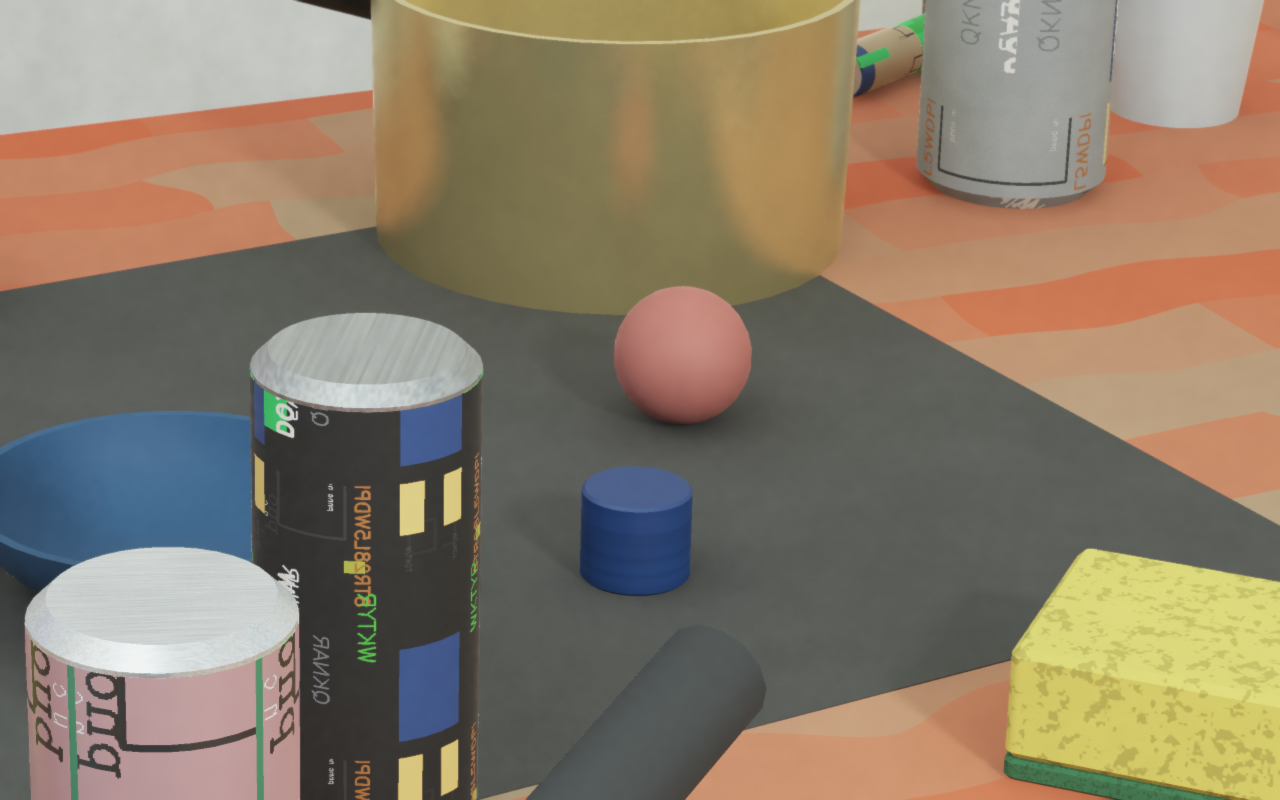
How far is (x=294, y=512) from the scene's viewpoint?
33.40 inches

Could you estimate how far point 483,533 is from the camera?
1.091 meters

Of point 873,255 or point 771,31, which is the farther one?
point 873,255

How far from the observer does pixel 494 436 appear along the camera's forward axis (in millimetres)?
1159

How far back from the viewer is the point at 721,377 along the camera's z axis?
1.151 meters

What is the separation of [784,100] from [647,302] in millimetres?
125

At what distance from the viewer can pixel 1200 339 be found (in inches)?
49.40

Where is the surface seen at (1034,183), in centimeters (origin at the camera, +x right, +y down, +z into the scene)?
(14.3, -7.8, 136.4)

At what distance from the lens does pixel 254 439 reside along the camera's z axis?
85.6 centimetres

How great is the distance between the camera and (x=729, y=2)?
4.513 ft

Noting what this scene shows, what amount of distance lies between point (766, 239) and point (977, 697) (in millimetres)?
302

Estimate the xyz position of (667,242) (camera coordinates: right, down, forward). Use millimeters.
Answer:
(9, -52, 1251)

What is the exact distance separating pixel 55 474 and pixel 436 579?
24.9 centimetres

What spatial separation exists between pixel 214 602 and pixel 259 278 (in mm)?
560

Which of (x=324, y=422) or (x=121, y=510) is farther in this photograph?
(x=121, y=510)

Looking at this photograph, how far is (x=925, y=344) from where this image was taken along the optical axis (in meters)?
1.242

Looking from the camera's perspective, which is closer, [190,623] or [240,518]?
[190,623]

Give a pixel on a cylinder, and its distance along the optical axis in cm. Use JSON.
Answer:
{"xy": [636, 531], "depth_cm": 104.6}
